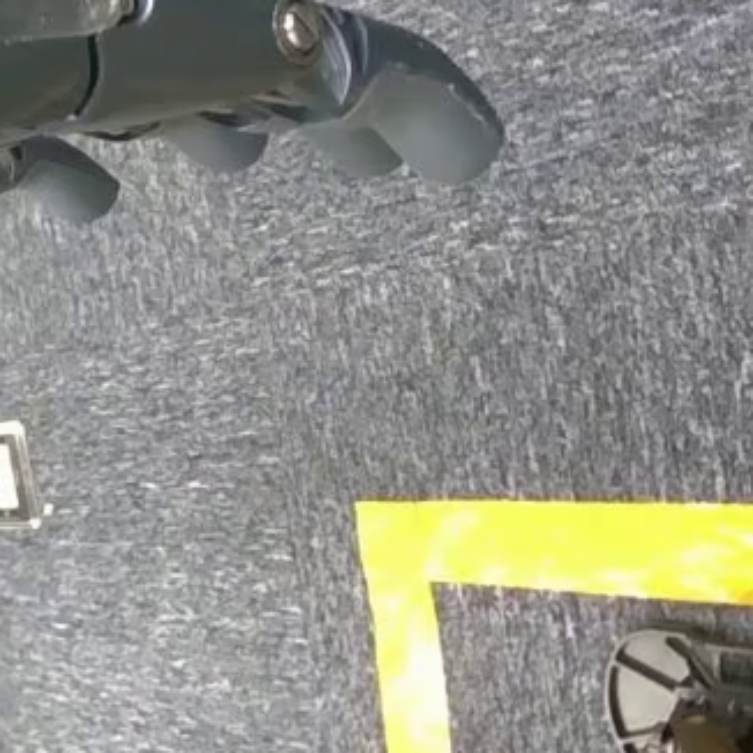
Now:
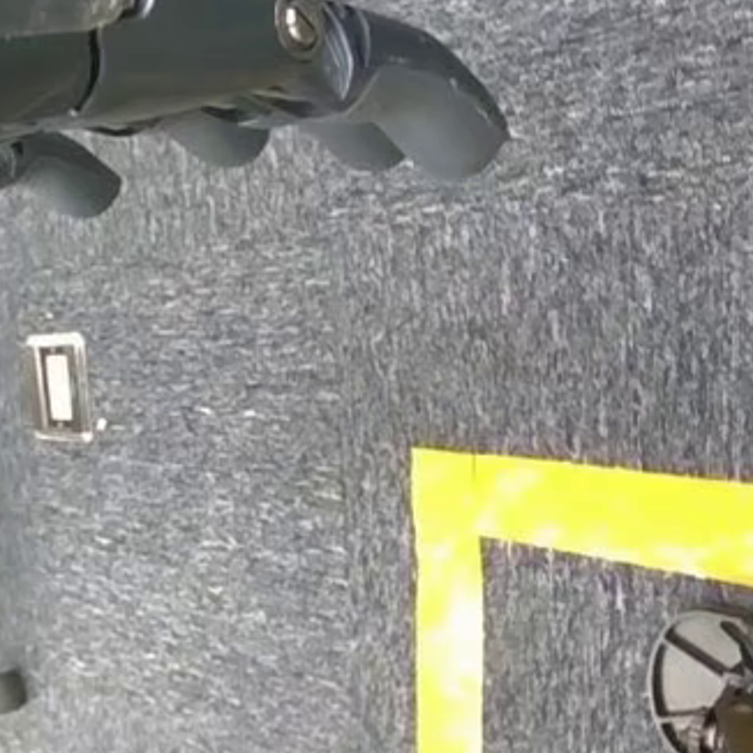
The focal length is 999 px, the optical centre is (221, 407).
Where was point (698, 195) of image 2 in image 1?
[594, 236]
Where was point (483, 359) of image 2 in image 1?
[414, 409]
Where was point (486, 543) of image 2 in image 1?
[437, 588]
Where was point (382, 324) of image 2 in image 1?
[314, 385]
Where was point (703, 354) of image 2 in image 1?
[617, 385]
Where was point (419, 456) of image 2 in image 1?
[363, 509]
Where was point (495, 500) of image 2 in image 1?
[440, 544]
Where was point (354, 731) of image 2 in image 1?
out of view
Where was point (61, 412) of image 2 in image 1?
[6, 501]
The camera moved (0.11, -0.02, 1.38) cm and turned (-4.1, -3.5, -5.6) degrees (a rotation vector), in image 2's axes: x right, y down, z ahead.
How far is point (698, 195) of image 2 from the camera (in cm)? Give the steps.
In image 1: (594, 236)
Lens distortion: small
Corrected for the turn = (594, 236) rotated by (4.1, 3.5, 5.6) degrees = (690, 198)
Disparity in x = 690 - 698 = -8 px, too small to triangulate
Estimated depth ≈ 51.6 cm
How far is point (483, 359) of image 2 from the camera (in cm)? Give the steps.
In image 1: (414, 409)
Lens distortion: small
Corrected for the turn = (414, 409) rotated by (4.1, 3.5, 5.6) degrees = (481, 359)
Disparity in x = 481 - 483 = -2 px, too small to triangulate
Estimated depth ≈ 61.6 cm
